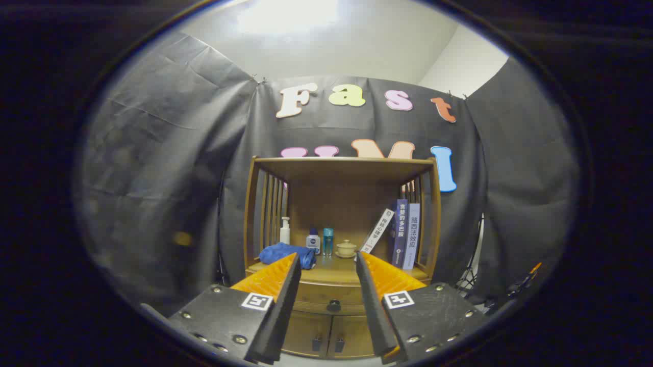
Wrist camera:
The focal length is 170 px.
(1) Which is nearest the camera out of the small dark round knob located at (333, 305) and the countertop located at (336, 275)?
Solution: The small dark round knob
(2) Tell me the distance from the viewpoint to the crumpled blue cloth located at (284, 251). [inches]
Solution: About 19.6 in
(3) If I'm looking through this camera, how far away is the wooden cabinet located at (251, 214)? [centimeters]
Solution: About 44.1 cm
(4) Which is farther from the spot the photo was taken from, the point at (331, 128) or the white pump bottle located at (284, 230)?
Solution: The point at (331, 128)
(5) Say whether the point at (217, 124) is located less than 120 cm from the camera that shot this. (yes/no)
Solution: Yes
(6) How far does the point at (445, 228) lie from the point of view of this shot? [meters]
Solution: About 0.763 m
